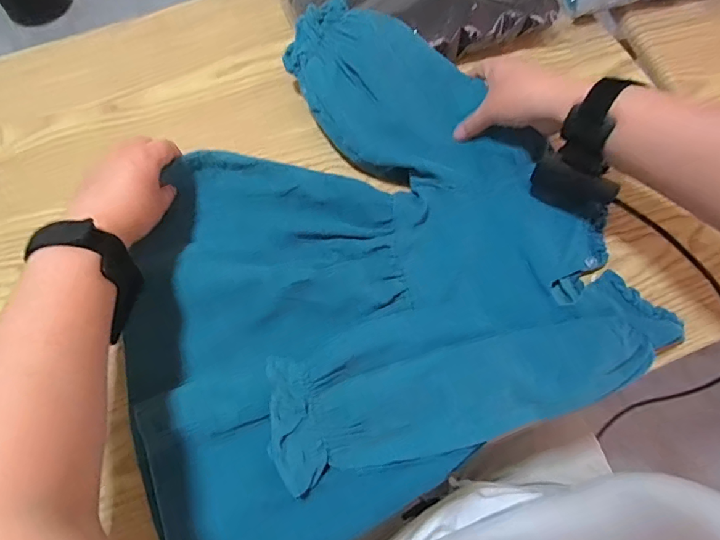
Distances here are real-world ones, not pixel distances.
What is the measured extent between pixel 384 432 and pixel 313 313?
0.113 metres

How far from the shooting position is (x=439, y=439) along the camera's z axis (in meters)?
0.355

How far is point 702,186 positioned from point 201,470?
40.8cm

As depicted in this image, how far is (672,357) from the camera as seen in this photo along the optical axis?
0.412 metres

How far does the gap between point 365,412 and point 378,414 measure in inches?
0.40

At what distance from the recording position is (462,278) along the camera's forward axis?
418mm

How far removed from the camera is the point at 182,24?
0.565 metres

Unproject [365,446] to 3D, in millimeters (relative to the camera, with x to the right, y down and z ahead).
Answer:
(4, 135, 355)

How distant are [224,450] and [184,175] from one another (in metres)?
0.250

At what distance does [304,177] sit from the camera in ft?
1.463

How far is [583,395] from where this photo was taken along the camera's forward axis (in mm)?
367

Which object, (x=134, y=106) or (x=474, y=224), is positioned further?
(x=134, y=106)

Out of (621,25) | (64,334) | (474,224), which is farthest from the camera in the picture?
(621,25)

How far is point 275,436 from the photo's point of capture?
1.137 ft

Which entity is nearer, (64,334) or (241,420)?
(64,334)

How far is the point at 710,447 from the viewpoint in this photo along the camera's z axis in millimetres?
1111

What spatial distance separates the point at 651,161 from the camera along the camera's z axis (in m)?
0.339

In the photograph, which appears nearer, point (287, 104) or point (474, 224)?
point (474, 224)

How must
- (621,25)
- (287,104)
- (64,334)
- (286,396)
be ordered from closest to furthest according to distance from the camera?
(64,334) < (286,396) < (287,104) < (621,25)

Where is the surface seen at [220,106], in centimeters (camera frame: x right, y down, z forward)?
(-15.6, -18.1, 51.5)

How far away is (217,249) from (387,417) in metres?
0.215

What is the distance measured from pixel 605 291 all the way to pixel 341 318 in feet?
0.770

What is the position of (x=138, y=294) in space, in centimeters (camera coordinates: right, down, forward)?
(-19.2, 2.2, 39.5)
